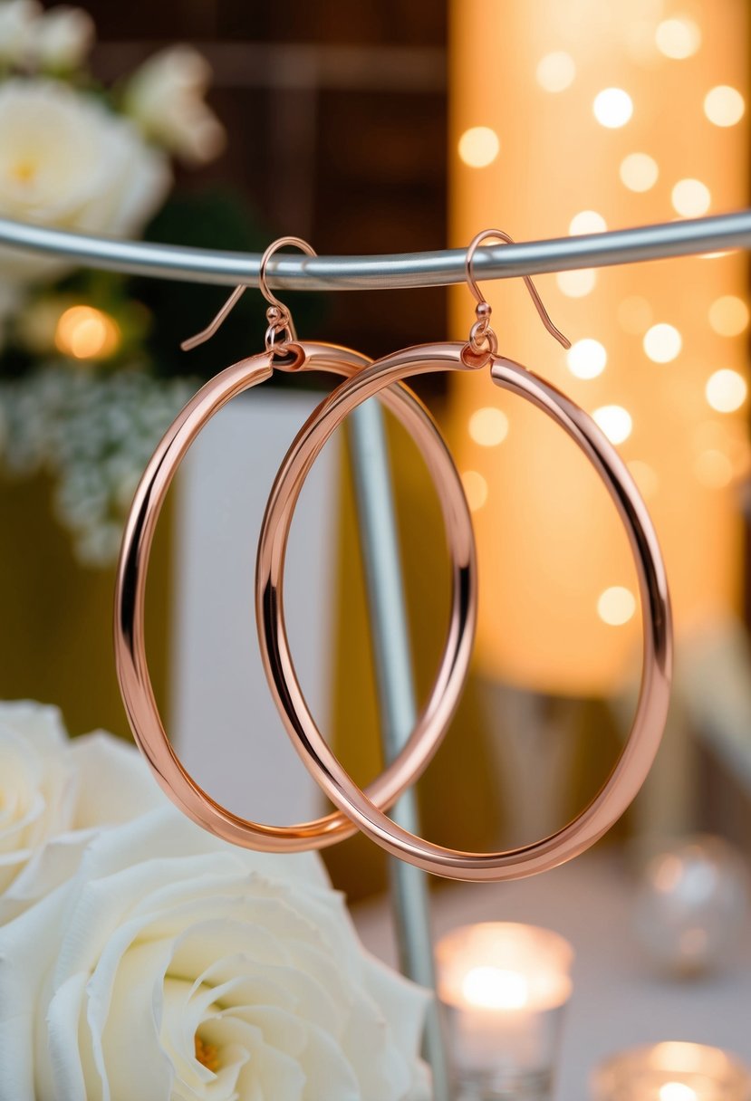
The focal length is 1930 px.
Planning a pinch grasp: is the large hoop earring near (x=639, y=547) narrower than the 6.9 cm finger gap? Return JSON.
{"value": true}
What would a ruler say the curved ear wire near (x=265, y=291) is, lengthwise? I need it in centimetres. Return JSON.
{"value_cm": 2}
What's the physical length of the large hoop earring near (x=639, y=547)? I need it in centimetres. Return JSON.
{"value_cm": 7}
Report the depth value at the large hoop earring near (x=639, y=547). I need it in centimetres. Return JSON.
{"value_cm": 21}
